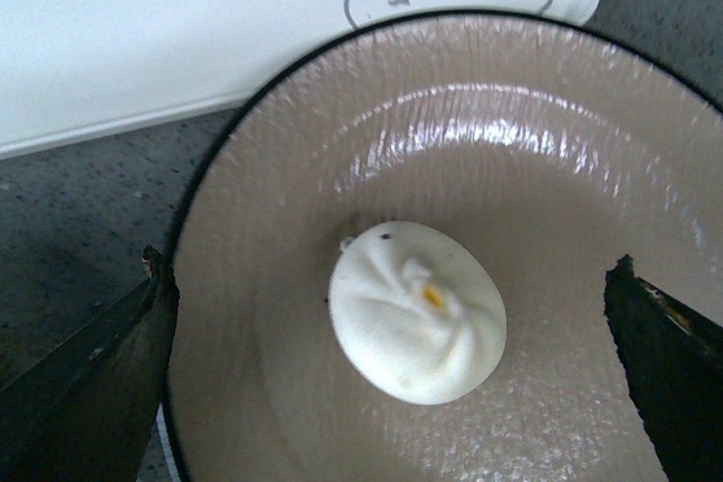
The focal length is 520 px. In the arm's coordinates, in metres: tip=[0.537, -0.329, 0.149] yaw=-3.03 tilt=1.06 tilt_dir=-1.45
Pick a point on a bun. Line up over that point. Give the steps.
Bun: at (417, 311)
Where the gripper would land: (363, 355)
Error right in the picture: about 0.015 m
Error up in the picture: about 0.012 m
Picture right, in the arm's axes = (cos(yaw), sin(yaw)) = (cos(-3.03), sin(-3.03)) = (-0.994, -0.111)
Picture up, in the arm's axes = (-sin(yaw), cos(yaw)) = (0.111, -0.994)
Move = error right * picture right + error up * picture up = 0.015 * (-0.994, -0.111) + 0.012 * (0.111, -0.994) = (-0.014, -0.014) m
Target = tip + move = (0.537, -0.329) + (-0.014, -0.014) = (0.523, -0.343) m
Length of the move = sqrt((-0.014)^2 + (-0.014)^2) = 0.01980 m
Already lined up (within 0.02 m)? 0.01980 < 0.02, so yes
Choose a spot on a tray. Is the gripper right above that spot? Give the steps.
Tray: at (185, 4)
Where the gripper would land: (363, 355)
Error right in the picture: about -0.085 m
Error up in the picture: about 0.167 m
Picture right, in the arm's axes = (cos(yaw), sin(yaw)) = (cos(-3.03), sin(-3.03)) = (-0.994, -0.111)
Picture up, in the arm's axes = (-sin(yaw), cos(yaw)) = (0.111, -0.994)
Move = error right * picture right + error up * picture up = -0.085 * (-0.994, -0.111) + 0.167 * (0.111, -0.994) = (0.103, -0.157) m
Target = tip + move = (0.537, -0.329) + (0.103, -0.157) = (0.640, -0.486) m
Length of the move = sqrt(0.103^2 + (-0.157)^2) = 0.188 m
Lined up (within 0.02 m)? 0.188 >= 0.02, so no
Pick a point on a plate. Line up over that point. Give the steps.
Plate: at (534, 119)
Where the gripper would land: (363, 355)
Error right in the picture: about 0.065 m
Error up in the picture: about 0.086 m
Picture right, in the arm's axes = (cos(yaw), sin(yaw)) = (cos(-3.03), sin(-3.03)) = (-0.994, -0.111)
Picture up, in the arm's axes = (-sin(yaw), cos(yaw)) = (0.111, -0.994)
Move = error right * picture right + error up * picture up = 0.065 * (-0.994, -0.111) + 0.086 * (0.111, -0.994) = (-0.055, -0.093) m
Target = tip + move = (0.537, -0.329) + (-0.055, -0.093) = (0.482, -0.422) m
Length of the move = sqrt((-0.055)^2 + (-0.093)^2) = 0.108 m
Already lined up (within 0.02 m)? 0.108 >= 0.02, so no
